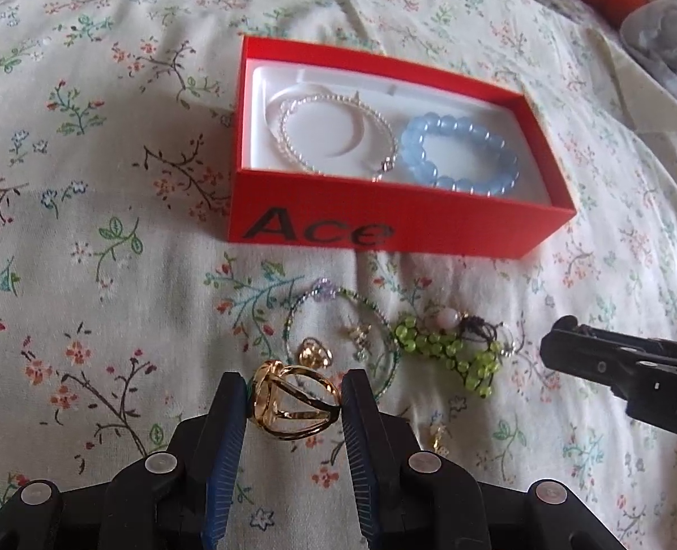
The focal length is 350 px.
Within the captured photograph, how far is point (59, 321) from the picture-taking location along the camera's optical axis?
147mm

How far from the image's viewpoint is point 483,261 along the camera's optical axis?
0.782 feet

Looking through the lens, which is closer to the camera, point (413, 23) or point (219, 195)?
point (219, 195)

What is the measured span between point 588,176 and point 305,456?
34.8cm

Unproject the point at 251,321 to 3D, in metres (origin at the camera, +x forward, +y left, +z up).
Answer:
(0.184, 0.039, -0.021)

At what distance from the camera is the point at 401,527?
2.61 inches

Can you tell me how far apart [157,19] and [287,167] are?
7.36 inches

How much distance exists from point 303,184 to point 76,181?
0.116 m

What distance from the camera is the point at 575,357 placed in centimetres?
16.8

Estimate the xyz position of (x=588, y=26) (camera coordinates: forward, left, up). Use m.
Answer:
(0.513, -0.437, 0.412)

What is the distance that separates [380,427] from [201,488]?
0.042m

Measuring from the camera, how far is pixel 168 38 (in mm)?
235

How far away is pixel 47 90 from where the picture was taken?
0.187m

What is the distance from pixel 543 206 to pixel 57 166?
25.1 cm

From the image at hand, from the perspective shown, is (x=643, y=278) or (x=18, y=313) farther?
(x=643, y=278)

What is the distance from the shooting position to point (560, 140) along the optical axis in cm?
34.1

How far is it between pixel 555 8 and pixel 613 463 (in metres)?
0.694

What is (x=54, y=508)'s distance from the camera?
56 millimetres

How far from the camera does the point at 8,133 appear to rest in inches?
6.58

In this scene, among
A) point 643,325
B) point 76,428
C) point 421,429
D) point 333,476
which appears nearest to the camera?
point 76,428

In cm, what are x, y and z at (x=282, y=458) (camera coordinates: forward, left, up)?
(15.9, 2.2, -7.6)

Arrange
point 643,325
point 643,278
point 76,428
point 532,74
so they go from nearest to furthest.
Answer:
point 76,428 < point 643,325 < point 643,278 < point 532,74

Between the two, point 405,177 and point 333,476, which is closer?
point 333,476
